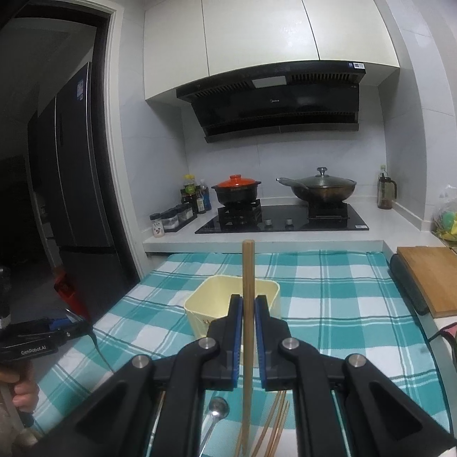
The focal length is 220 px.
The estimated depth of the wooden chopstick at (275, 403) from the camera is 0.281 meters.
The width across the red-lidded pot works out to 0.199 meters.
In camera coordinates, the wooden cutting board has a depth of 0.410 meters.
The distance of the red-lidded pot at (236, 191) from the wooden chopstick at (275, 403) is about 0.870 meters.
